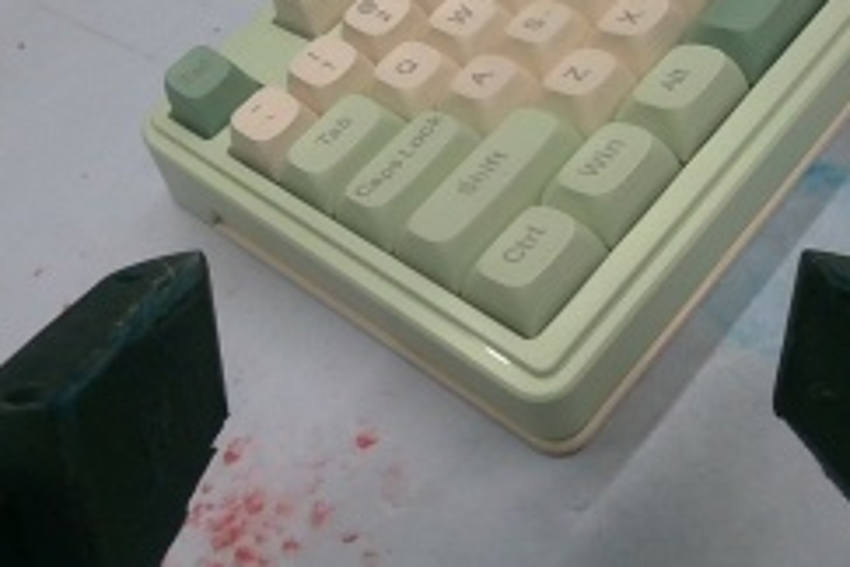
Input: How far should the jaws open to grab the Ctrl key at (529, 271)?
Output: 0.022 m
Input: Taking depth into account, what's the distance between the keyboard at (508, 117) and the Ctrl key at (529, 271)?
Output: 0.040 m
